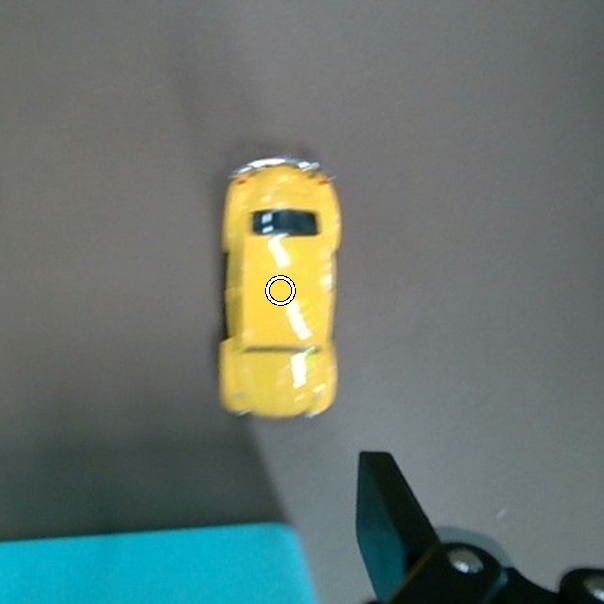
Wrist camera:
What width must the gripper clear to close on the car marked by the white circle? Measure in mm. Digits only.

45

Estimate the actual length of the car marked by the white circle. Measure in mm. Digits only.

107

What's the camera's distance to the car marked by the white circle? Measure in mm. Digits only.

256

